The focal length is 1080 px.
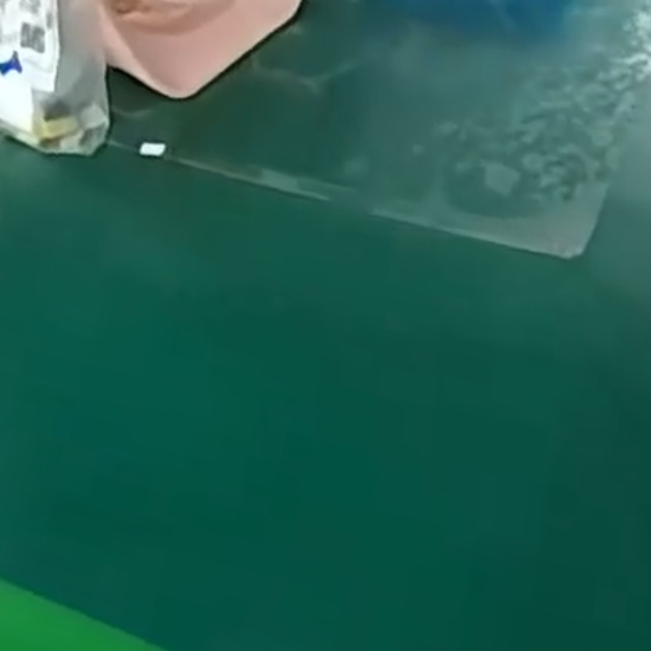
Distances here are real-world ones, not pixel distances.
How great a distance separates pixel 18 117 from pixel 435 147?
0.212m

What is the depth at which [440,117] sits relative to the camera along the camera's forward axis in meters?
0.531

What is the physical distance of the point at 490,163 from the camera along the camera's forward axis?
503 millimetres

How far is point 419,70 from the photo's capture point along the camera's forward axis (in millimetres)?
566

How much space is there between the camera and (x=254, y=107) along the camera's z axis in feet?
1.854

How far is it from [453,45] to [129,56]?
6.89 inches

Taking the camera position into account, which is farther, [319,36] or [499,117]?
[319,36]

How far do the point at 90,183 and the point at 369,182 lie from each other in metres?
0.153

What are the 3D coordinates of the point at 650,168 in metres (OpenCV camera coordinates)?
(0.150, -0.073, 0.499)

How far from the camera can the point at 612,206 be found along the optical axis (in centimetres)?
48.1

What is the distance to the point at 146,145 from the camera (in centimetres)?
54.1

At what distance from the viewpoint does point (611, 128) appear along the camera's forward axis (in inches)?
19.89

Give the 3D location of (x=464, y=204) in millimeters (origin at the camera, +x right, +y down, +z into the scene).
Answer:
(63, -55, 486)

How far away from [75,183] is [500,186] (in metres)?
0.221

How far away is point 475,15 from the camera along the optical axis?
58.8cm

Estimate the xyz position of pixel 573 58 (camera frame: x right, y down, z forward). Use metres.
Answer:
(0.126, -0.136, 0.540)

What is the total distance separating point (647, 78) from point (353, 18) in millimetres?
175

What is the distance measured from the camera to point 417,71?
1.854 feet

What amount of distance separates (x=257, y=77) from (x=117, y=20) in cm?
8.5

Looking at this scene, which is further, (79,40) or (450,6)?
(450,6)

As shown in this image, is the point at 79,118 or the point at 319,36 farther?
the point at 319,36
